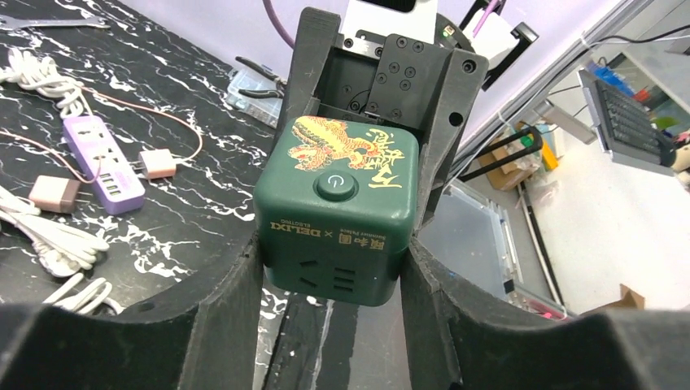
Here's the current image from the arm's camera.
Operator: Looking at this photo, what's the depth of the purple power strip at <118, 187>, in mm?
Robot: About 479 millimetres from the camera.
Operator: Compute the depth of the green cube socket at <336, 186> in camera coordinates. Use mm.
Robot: It's roughly 117 millimetres from the lens.
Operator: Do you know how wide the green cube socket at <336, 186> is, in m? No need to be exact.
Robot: Around 0.05 metres, I'd say.
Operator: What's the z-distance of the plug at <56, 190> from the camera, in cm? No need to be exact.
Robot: 44 centimetres from the camera.
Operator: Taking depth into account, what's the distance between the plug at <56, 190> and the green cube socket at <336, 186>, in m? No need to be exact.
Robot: approx 0.48 metres
